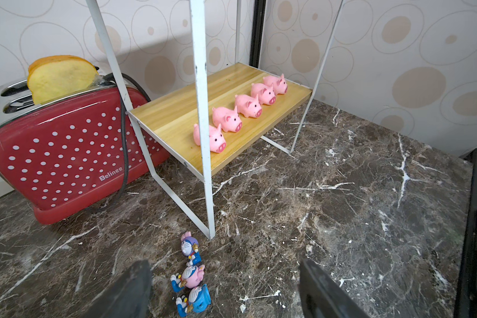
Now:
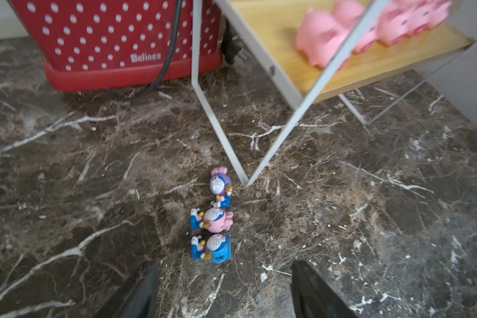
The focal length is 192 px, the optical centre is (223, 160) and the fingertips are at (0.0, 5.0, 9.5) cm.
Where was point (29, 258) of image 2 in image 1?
out of view
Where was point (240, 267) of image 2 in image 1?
[222, 308]
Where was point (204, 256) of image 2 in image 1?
[187, 309]
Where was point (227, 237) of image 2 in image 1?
[203, 286]
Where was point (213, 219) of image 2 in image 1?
[188, 276]
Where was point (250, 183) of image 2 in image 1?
[214, 235]
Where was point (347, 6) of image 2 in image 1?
[217, 112]
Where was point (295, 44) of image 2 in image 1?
[195, 143]
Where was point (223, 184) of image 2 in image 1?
[190, 245]
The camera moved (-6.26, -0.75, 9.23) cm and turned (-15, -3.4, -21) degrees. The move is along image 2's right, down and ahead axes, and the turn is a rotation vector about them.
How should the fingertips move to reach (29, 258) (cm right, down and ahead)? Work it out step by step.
In image 1: out of view, so can't triangulate
Depth by eye ≈ 20.4 cm
Right of the camera ≈ -20.7 cm
Down from the camera ≈ 9.7 cm
Offset = (right, down, depth) − fingertips = (-20.7, 9.7, 20.4) − (0.0, 5.0, 9.5) = (-20.7, 4.7, 10.9) cm
Would the fingertips close on that exact spot? no
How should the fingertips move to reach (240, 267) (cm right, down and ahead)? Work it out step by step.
In image 1: (222, 308)
Lens distortion: small, but non-square pixels can throw off triangulation
Depth by eye ≈ 23.3 cm
Right of the camera ≈ 2.0 cm
Down from the camera ≈ 12.1 cm
Offset = (right, down, depth) − fingertips = (2.0, 12.1, 23.3) − (0.0, 5.0, 9.5) = (2.0, 7.1, 13.8) cm
Would the fingertips close on that exact spot? no
